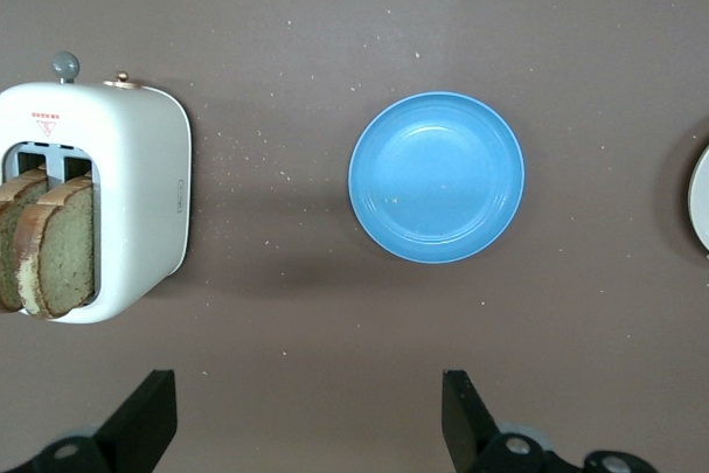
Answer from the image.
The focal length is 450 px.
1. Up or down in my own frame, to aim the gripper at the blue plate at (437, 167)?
Up.
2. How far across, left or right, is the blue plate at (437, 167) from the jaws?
Right by 125 millimeters.
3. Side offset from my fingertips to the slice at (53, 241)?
Left by 214 millimeters.
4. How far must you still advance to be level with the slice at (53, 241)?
189 millimeters.
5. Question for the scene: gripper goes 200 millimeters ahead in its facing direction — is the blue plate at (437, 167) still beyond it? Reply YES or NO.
YES.
